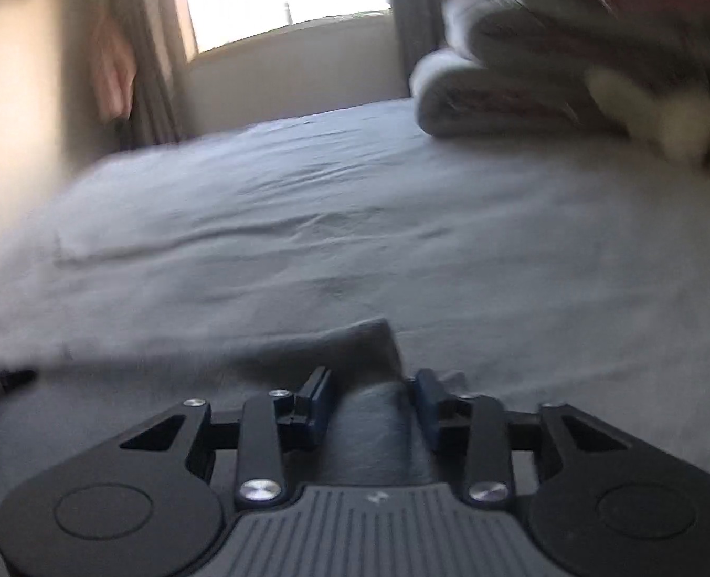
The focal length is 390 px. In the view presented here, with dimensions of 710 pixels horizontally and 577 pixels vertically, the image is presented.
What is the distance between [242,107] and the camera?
2182mm

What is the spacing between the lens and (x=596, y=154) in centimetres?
45.8

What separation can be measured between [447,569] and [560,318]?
19.5 centimetres

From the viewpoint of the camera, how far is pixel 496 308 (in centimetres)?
22.0

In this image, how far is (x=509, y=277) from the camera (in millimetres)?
245

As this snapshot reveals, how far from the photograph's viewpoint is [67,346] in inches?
9.63

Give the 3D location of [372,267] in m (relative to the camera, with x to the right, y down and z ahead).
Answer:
(0.013, -0.015, 0.285)

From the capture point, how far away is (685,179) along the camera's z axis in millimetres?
335

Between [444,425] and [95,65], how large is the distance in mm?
2656

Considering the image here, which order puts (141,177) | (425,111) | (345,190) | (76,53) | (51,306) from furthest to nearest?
(76,53) > (141,177) > (425,111) > (345,190) > (51,306)

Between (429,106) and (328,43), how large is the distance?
182.8 centimetres

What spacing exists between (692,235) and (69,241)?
81.1 cm

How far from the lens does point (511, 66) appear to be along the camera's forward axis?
0.51 metres

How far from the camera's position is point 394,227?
341mm

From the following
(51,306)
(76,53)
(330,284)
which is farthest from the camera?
(76,53)

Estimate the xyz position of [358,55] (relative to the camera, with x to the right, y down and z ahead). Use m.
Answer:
(0.007, -1.367, 2.001)

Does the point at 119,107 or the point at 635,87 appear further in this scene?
the point at 119,107

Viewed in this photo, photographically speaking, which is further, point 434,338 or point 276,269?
point 276,269

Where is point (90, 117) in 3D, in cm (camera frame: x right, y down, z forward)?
(-167.9, -105.5, 186.1)

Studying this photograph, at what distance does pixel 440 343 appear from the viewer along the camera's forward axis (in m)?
0.20

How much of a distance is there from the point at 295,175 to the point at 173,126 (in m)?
2.08

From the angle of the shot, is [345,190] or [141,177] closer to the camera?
[345,190]

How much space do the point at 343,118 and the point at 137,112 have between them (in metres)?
1.76
